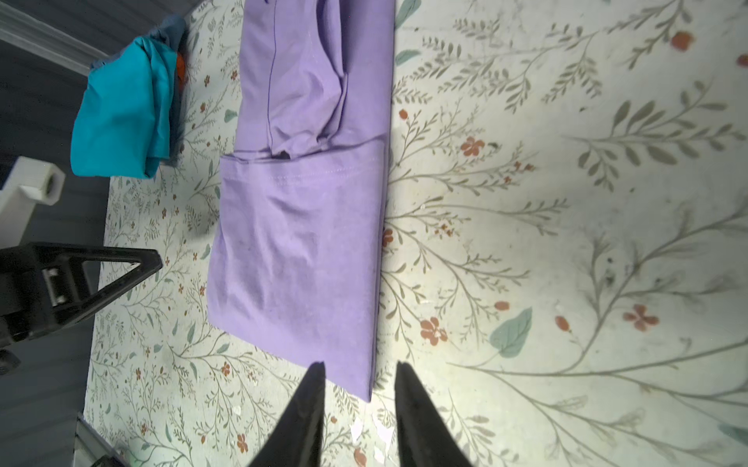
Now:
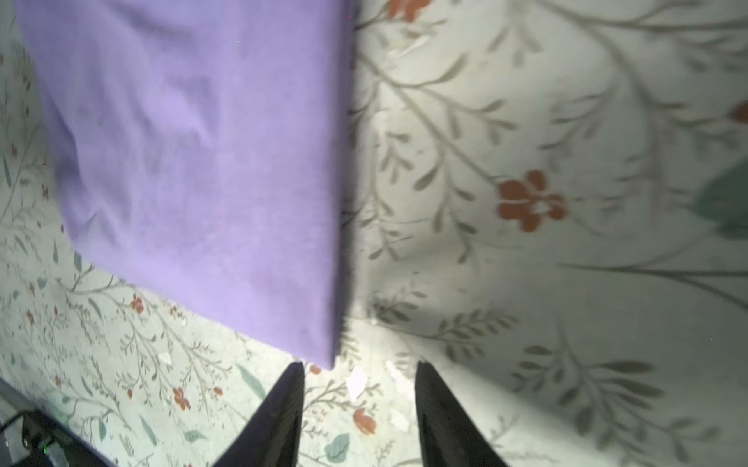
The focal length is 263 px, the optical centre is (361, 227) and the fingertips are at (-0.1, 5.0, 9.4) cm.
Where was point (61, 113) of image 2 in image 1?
[224, 239]
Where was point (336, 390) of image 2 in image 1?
[344, 435]
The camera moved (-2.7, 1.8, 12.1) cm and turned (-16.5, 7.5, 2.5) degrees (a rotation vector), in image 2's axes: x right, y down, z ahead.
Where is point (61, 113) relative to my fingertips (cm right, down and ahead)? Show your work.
Same point in image 1: (224, 239)
Lens distortion: small
Corrected for the turn = (224, 239) rotated by (16.5, -7.5, -2.5) degrees = (171, 167)
Shift in x = 171 − 61 = 110 px
Pixels from centre = 171 − 361 = -190 px
Depth = (focal length × move right − pixels from centre × move ahead) / shift = (263 × (-2.7) − (-190) × 12.1) / 110 = (-710.1 − (-2299)) / 110 = 1588.9 / 110 = 14.4 cm
Right of the camera ≈ -16.5 cm
Down from the camera ≈ -6.0 cm
From the fingertips = (right, down, depth) − fingertips = (-16.5, -6.0, 14.4) − (-0.1, 5.0, 9.4) = (-16.4, -11.0, 5.0) cm
If I closed now, would that point be between the fingertips? no
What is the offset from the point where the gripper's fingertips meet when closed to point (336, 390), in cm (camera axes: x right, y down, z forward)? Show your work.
Same point in image 1: (344, 435)
Lens distortion: small, but non-square pixels can throw off triangulation
Estimated depth ≈ 13.0 cm
Right of the camera ≈ -1.2 cm
Down from the camera ≈ 7.6 cm
From the fingertips = (right, down, depth) − fingertips = (-1.2, 7.6, 13.0) − (-0.1, 5.0, 9.4) = (-1.1, 2.6, 3.6) cm
If I closed now, would that point be between the fingertips? no
